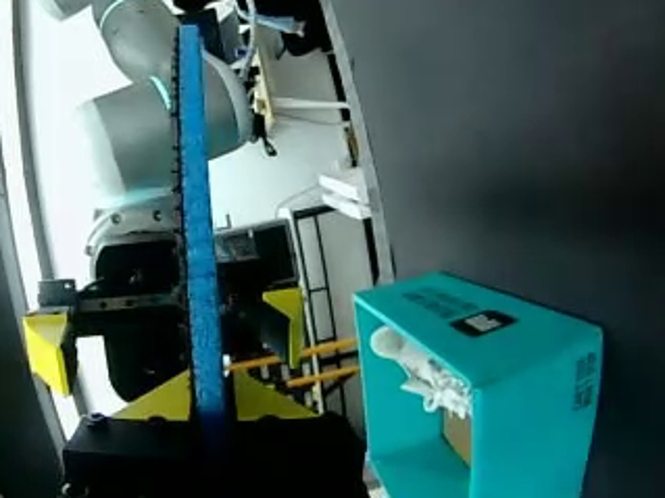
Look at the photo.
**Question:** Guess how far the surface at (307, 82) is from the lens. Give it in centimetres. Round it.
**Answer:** 304 cm.

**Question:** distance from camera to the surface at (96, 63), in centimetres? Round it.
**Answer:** 274 cm.

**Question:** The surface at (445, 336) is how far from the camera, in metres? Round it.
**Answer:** 0.41 m.

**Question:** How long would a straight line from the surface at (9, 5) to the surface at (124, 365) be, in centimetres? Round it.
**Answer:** 370 cm.

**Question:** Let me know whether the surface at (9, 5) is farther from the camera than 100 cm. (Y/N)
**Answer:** Y.

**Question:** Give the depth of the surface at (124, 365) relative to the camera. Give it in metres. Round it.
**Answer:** 0.25 m.

